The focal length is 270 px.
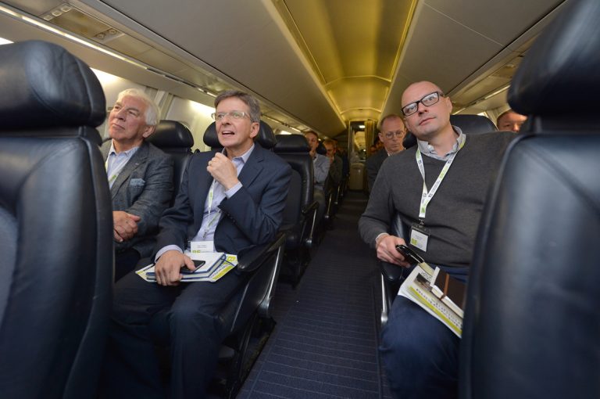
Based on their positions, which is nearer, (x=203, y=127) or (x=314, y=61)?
(x=203, y=127)

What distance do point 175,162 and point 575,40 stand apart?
2678mm

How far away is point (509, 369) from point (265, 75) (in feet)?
16.7

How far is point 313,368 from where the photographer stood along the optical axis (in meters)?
1.88

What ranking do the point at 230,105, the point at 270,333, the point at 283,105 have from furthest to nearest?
the point at 283,105 → the point at 270,333 → the point at 230,105

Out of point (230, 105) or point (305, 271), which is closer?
point (230, 105)

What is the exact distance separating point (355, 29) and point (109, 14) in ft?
17.4

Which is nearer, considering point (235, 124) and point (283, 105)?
point (235, 124)

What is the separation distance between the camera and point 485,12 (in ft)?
8.57

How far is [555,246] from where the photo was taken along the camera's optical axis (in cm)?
45

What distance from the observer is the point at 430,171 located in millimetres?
1724

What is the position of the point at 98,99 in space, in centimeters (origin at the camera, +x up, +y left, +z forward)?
(26, 52, 69)

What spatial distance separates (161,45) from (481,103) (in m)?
4.98

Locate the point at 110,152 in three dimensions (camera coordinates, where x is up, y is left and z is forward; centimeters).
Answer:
(39, 159, 225)

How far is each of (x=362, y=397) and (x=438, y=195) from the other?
1.33m

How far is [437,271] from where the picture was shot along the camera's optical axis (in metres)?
1.22

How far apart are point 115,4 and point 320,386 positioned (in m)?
3.31

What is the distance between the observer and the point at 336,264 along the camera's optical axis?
12.6 feet

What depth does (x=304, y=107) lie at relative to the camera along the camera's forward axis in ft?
25.9

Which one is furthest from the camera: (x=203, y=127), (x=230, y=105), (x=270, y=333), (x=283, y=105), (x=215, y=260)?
(x=283, y=105)

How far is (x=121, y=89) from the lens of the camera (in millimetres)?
3516

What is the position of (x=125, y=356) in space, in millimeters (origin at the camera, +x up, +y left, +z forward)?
(-770, 858, 1315)

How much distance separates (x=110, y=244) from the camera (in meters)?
0.72
